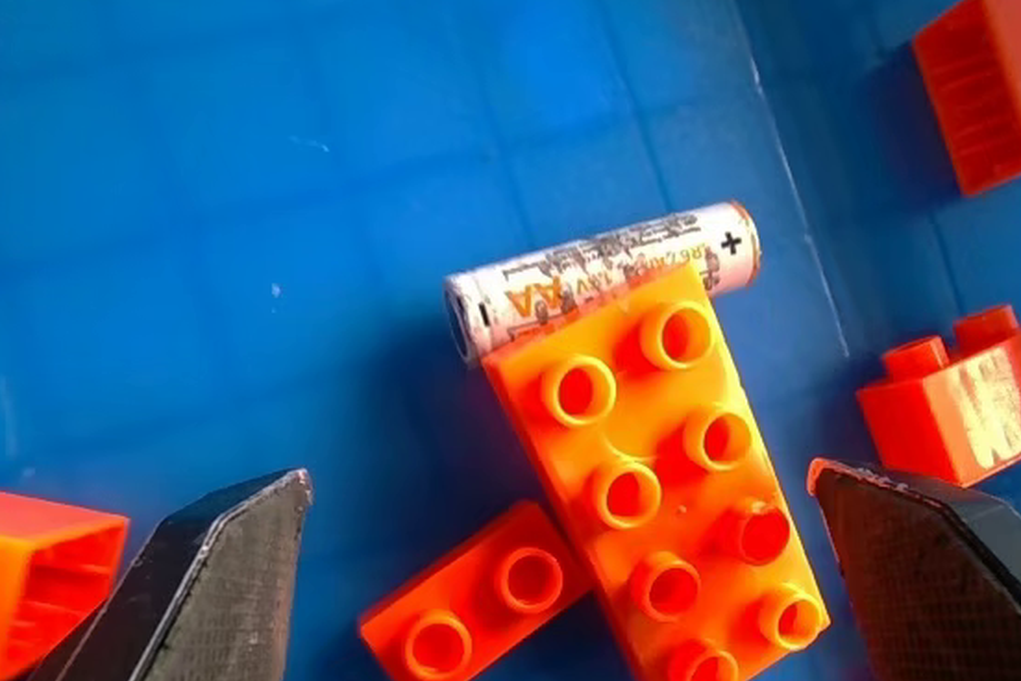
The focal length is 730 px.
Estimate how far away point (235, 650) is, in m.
0.074
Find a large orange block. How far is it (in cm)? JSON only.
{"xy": [626, 402], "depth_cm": 10.3}
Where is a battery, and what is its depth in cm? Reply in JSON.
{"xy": [502, 300], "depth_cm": 10.6}
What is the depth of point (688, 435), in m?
0.103
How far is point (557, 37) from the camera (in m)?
0.127
